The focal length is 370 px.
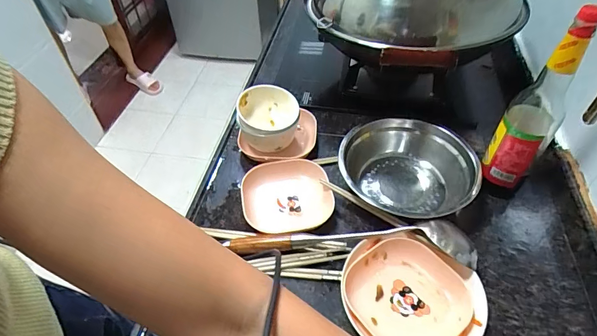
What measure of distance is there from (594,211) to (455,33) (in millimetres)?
324

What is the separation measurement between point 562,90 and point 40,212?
58.1cm

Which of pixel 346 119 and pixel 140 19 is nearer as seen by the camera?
pixel 346 119

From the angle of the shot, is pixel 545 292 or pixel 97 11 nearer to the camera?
pixel 545 292

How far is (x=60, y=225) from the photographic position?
0.203 metres

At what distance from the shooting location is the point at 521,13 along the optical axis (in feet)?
2.063

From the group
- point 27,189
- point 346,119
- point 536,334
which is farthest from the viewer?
point 346,119

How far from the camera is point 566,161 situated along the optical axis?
58.6 centimetres

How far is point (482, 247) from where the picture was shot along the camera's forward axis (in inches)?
21.39

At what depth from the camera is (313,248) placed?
1.768 feet

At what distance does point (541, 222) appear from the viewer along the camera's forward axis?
1.882ft

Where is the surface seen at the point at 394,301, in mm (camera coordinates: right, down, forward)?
(124, 172, 481)

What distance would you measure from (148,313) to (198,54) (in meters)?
2.153

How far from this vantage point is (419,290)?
493 millimetres

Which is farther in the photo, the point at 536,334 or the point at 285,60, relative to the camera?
the point at 285,60

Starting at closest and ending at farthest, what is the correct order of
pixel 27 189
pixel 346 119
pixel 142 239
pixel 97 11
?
1. pixel 27 189
2. pixel 142 239
3. pixel 346 119
4. pixel 97 11

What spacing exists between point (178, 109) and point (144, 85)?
0.286m

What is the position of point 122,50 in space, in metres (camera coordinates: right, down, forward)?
(-0.929, -0.616, 1.963)

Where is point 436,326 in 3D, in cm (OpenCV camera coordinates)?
(17.0, 19.5, 46.0)

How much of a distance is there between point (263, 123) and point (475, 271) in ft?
1.370

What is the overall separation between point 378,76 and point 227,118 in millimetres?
1147

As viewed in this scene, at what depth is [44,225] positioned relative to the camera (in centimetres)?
20.0

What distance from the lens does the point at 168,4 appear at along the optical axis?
213.5cm
